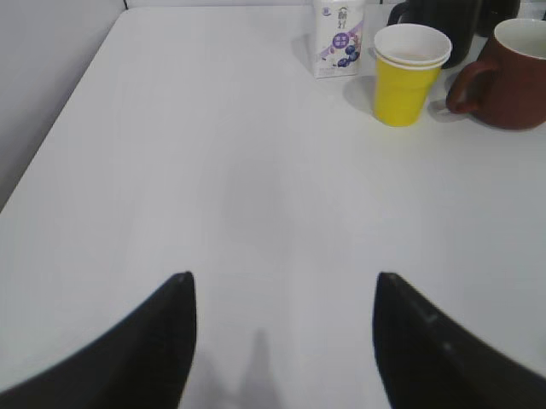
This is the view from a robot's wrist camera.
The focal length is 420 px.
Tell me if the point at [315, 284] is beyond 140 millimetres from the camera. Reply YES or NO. YES.
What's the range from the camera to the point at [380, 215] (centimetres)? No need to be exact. Roughly 37 centimetres.
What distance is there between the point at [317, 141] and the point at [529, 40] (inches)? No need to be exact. Roughly 9 inches.
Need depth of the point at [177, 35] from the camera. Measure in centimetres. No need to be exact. Roughly 59 centimetres.
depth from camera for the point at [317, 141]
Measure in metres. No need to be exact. Roughly 0.43 metres.
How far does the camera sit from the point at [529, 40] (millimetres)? Roughly 429 millimetres.
